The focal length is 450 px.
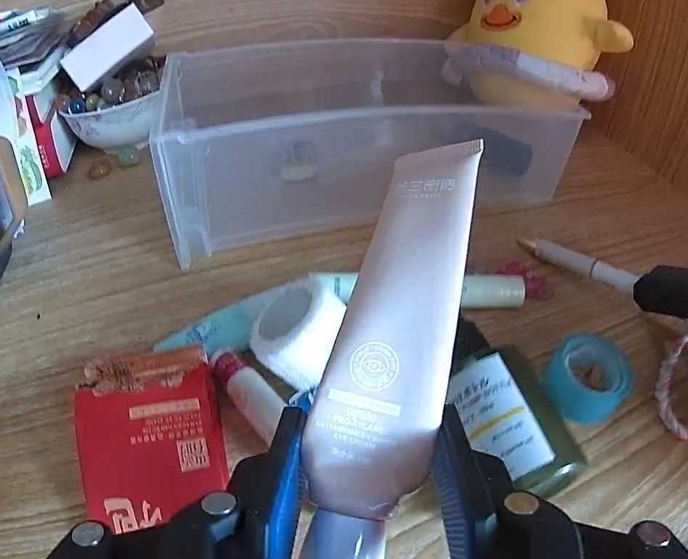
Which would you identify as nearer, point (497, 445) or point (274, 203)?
point (497, 445)

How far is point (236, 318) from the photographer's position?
19.0cm

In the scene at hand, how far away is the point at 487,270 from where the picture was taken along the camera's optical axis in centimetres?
23.9

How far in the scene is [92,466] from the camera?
13.1cm

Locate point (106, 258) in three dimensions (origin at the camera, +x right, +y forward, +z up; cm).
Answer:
(-14.2, 23.9, 1.4)

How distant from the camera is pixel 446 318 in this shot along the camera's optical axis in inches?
4.65

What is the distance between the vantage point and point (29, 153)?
26.4cm

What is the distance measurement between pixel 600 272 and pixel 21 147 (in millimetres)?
394

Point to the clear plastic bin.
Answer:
(358, 165)

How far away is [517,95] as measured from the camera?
1.139 ft

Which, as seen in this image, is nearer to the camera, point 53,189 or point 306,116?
point 306,116

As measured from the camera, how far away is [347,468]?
0.319ft

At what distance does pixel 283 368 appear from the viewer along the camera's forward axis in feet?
0.528

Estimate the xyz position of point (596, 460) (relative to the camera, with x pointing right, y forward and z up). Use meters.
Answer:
(0.106, 0.154, -0.075)

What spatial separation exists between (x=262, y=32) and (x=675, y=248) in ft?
1.342

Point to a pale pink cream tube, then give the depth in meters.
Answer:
[408,332], 0.117 meters

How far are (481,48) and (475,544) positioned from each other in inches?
15.12

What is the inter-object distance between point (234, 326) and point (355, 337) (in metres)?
0.086

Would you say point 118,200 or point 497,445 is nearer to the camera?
point 497,445
